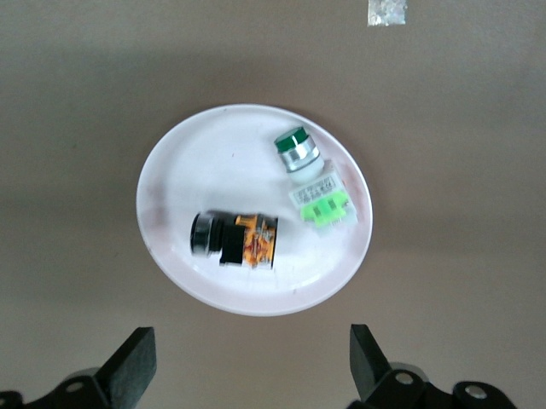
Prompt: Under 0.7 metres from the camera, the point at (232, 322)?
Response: Yes

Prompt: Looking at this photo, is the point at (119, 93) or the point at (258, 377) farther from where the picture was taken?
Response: The point at (258, 377)

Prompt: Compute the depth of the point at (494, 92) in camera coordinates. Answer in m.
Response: 0.221 metres

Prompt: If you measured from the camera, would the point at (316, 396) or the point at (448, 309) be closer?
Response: The point at (448, 309)

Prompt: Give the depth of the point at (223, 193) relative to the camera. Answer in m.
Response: 0.272 metres

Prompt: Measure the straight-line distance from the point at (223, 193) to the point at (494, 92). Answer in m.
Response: 0.208 metres

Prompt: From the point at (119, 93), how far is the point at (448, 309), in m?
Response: 0.336 metres

